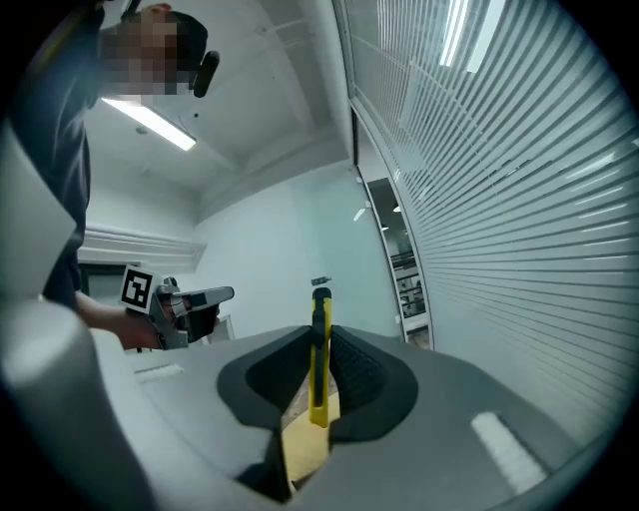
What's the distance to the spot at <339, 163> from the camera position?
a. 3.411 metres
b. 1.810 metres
b. 1.810 metres
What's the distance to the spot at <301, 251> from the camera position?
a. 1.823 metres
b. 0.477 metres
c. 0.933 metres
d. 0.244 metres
a. 1.823 metres
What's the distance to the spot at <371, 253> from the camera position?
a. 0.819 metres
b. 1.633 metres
b. 1.633 metres
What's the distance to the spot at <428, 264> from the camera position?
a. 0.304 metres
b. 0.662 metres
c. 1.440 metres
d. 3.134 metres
b. 0.662 metres
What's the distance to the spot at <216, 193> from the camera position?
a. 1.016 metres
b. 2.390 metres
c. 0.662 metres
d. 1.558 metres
b. 2.390 metres
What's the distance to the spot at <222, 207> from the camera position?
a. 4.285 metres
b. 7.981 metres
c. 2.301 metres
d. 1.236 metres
c. 2.301 metres
